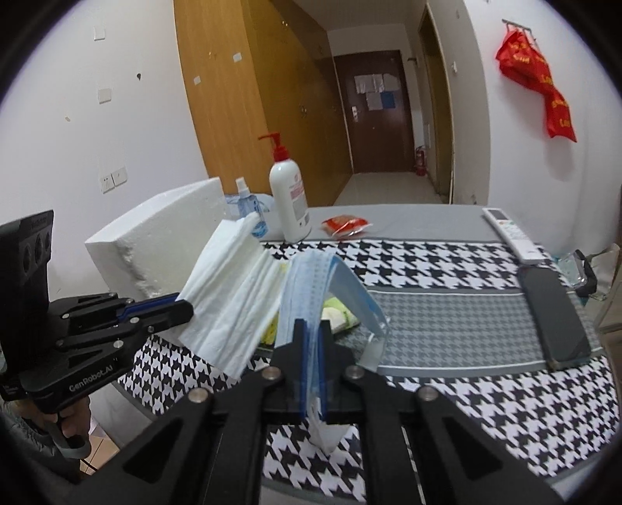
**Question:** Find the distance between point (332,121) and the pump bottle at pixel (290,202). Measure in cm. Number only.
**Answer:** 282.8

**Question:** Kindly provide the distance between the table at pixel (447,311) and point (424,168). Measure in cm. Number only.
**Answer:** 356.1

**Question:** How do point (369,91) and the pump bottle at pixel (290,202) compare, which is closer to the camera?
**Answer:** pump bottle at pixel (290,202)

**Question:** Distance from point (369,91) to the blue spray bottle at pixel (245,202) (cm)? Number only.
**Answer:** 358.6

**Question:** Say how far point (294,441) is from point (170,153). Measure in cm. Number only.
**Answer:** 165.6

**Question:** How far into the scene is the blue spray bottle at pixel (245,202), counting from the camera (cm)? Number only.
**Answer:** 45.9

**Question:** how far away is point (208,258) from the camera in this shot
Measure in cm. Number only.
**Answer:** 18.5

